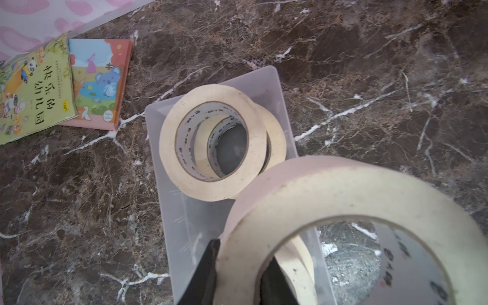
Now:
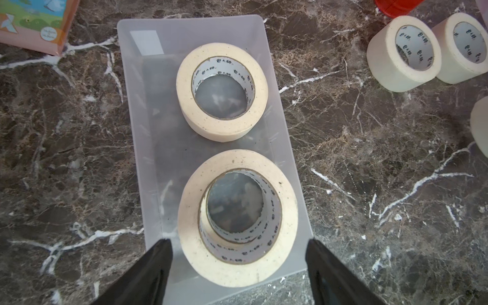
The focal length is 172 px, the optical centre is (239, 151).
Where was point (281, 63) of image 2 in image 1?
[310, 97]
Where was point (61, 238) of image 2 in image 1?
[127, 275]
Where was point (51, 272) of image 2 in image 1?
[123, 300]
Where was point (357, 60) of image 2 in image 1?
[426, 70]
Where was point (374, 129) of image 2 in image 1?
[458, 166]
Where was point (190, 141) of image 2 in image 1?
hidden
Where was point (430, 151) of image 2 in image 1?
out of view
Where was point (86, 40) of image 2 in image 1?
[132, 112]
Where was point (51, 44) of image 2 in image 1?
[110, 123]
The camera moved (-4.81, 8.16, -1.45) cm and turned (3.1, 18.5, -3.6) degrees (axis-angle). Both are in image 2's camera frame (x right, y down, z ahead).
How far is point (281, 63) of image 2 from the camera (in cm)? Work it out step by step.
Same point in image 1: (310, 97)
Lens distortion: small, but non-square pixels can throw off triangulation
Depth by eye ≈ 28.2 cm
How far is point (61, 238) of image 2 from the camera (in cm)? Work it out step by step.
Same point in image 1: (127, 275)
Lens distortion: small, but non-square pixels can throw off triangulation
Depth by eye ≈ 19.6 cm
